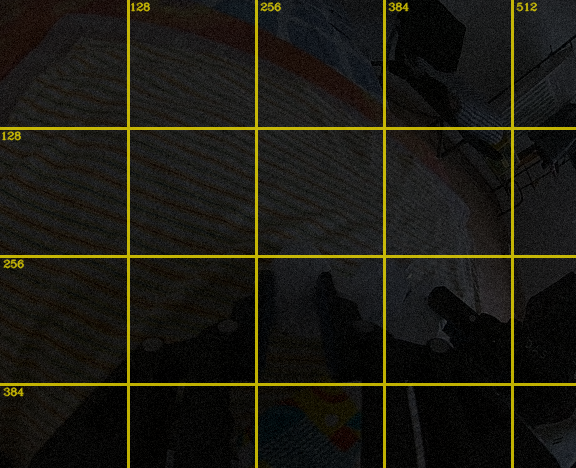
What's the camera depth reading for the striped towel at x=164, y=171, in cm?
12.0 cm

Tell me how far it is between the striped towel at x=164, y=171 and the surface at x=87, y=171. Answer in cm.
4.5 cm

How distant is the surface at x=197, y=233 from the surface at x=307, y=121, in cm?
13.9 cm

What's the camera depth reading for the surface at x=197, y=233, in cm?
12.1 cm

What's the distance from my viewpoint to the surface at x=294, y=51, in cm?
27.4 cm

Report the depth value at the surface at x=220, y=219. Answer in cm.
13.0 cm

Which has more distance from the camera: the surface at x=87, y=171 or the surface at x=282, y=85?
The surface at x=282, y=85

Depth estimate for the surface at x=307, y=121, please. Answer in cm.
19.9 cm

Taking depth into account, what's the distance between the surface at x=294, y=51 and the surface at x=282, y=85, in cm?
14.4 cm

